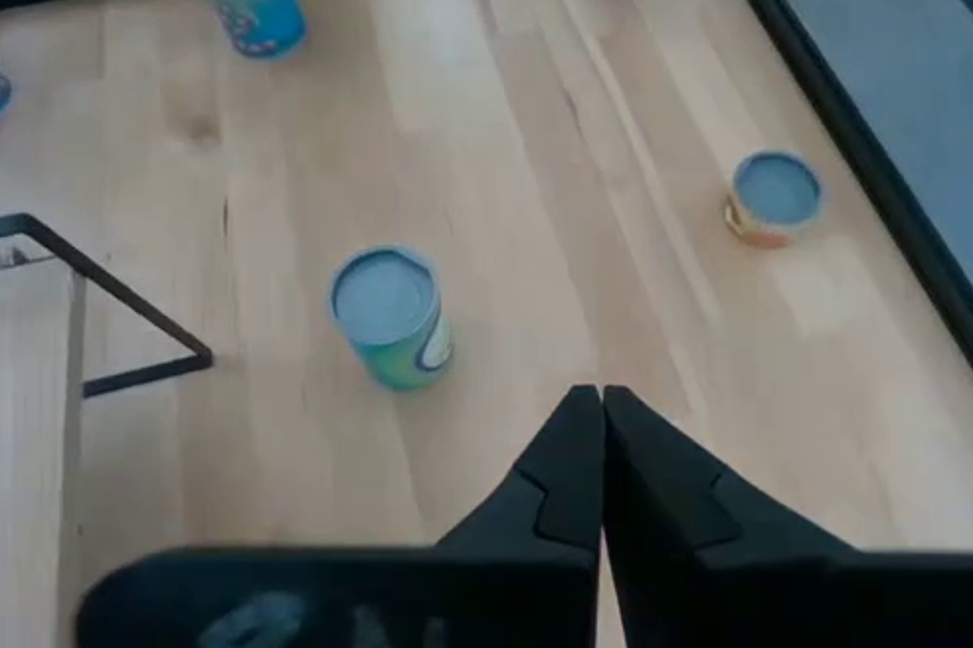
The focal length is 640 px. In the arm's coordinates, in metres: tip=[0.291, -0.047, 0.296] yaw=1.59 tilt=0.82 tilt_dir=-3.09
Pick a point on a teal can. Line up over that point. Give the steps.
Teal can: pixel (384, 289)
Where the gripper would land: (566, 562)
Error right in the image ≈ -0.106 m
Error up in the image ≈ 0.144 m
Image right, in the arm's axes = (cos(yaw), sin(yaw)) = (cos(1.59), sin(1.59)) = (-0.019, 1.000)
Image up, in the arm's axes = (-sin(yaw), cos(yaw)) = (-1.000, -0.019)
Move = error right * image right + error up * image up = -0.106 * (-0.019, 1.000) + 0.144 * (-1.000, -0.019) = (-0.142, -0.109) m
New position = tip + move = (0.291, -0.047) + (-0.142, -0.109) = (0.149, -0.156) m
Length of the move = sqrt((-0.142)^2 + (-0.109)^2) = 0.179 m
Already lined up (within 0.02 m)? 0.179 >= 0.02, so no
